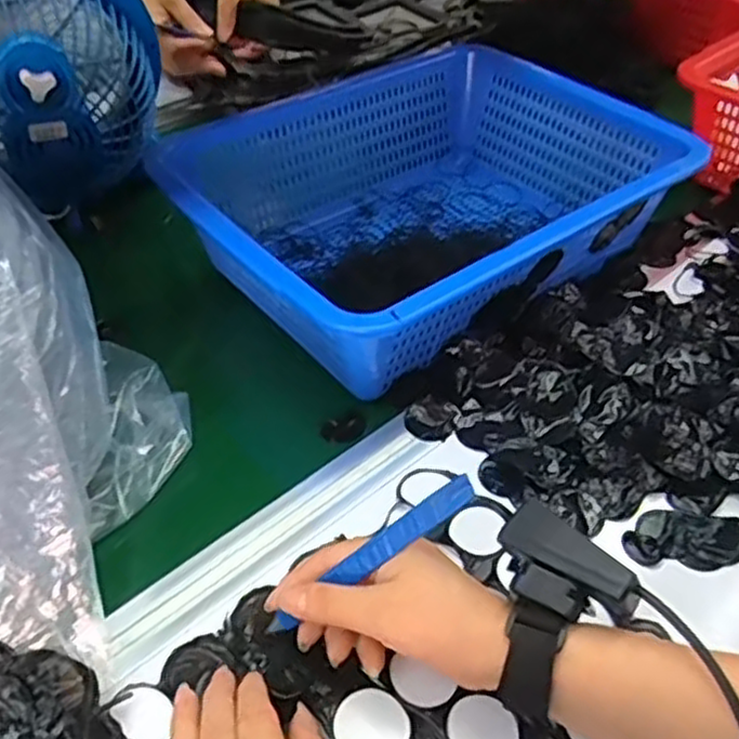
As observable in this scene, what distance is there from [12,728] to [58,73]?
47.0cm

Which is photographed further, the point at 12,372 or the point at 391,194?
the point at 391,194

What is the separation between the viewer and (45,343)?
39.6cm

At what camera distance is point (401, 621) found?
37.4cm

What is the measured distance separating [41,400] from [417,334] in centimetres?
25.3

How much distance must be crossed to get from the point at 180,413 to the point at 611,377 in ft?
1.037

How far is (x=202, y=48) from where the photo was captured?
822 millimetres

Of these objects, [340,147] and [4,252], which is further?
[340,147]

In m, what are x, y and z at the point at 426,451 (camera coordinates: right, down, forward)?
(0.040, 0.057, 0.531)

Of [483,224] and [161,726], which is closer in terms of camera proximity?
[161,726]

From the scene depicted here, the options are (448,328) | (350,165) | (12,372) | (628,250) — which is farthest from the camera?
(350,165)

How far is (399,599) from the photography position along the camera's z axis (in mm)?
375

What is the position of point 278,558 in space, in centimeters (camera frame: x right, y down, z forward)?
(-5.6, 11.7, 46.9)

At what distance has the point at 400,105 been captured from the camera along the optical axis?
2.479ft

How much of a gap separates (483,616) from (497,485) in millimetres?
151

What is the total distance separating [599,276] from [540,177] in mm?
137

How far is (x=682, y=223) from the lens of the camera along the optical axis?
2.399ft

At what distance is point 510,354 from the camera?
583 millimetres

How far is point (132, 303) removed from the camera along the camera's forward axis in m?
0.733

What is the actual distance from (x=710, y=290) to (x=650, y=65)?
335 millimetres

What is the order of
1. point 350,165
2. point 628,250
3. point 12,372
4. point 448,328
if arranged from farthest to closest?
point 350,165
point 628,250
point 448,328
point 12,372

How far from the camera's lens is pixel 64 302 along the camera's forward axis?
1.426ft

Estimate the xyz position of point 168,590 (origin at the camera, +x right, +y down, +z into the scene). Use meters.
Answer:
(-0.122, 0.134, 0.461)
